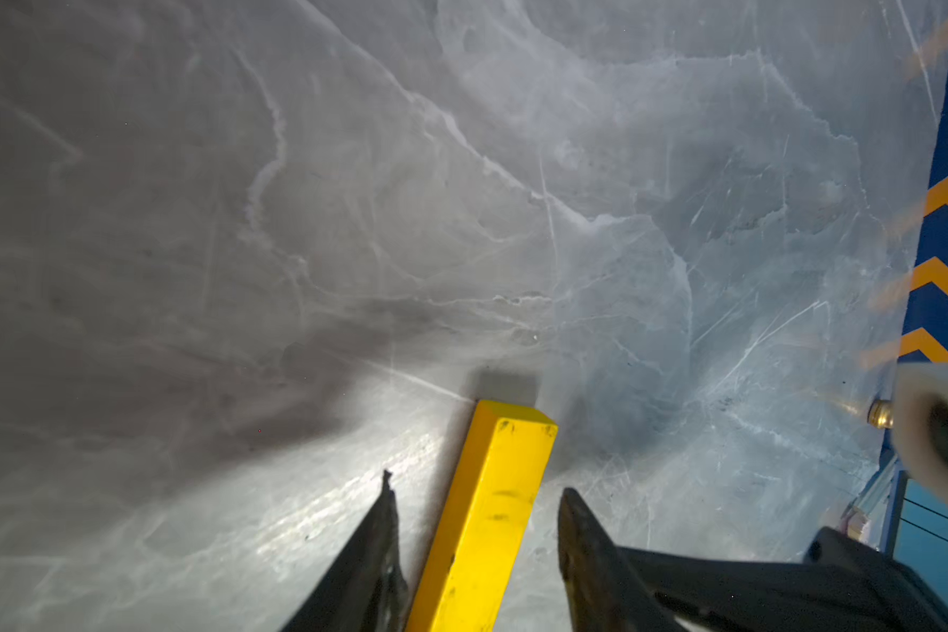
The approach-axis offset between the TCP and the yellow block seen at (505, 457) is 0.027 m.
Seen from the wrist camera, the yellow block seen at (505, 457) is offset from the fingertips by 0.008 m right.
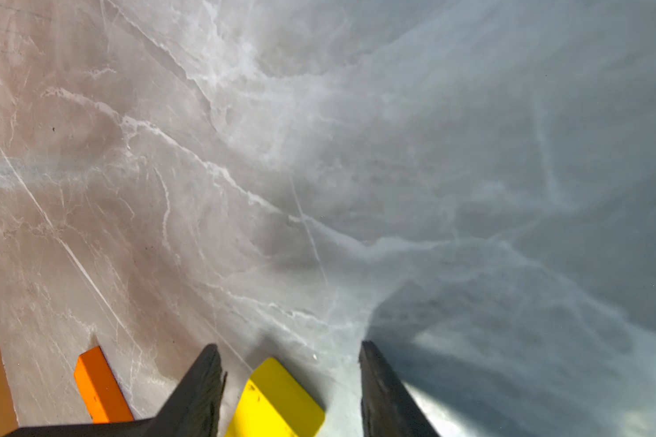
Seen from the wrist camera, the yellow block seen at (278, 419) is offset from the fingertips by 0.005 m left.
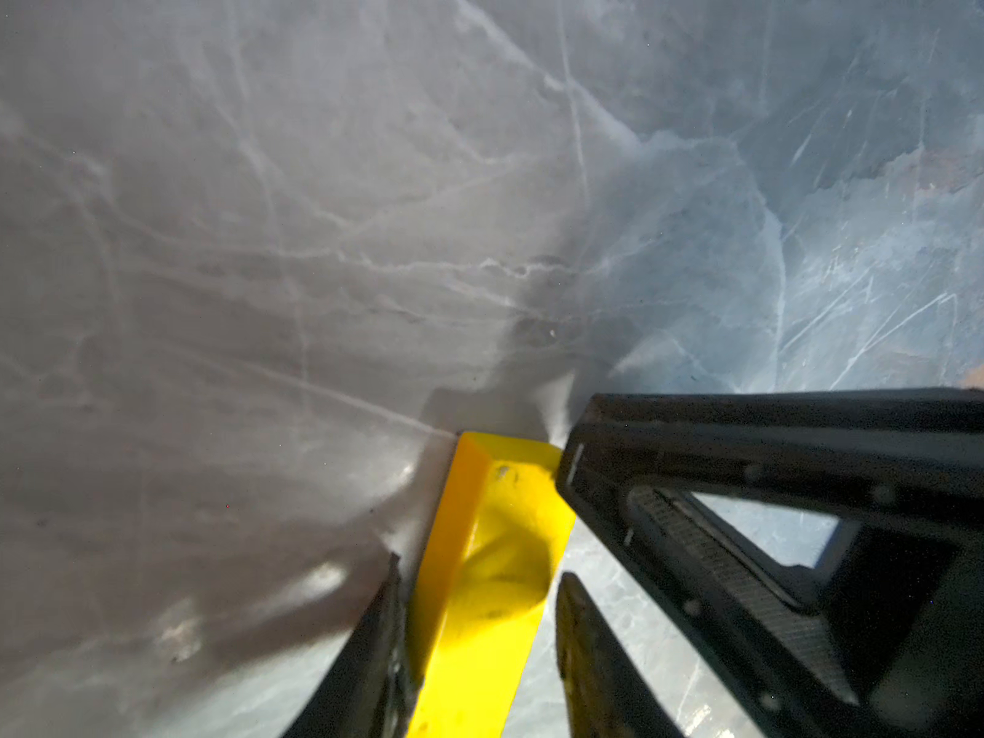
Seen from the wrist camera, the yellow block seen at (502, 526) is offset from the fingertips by 0.004 m right.
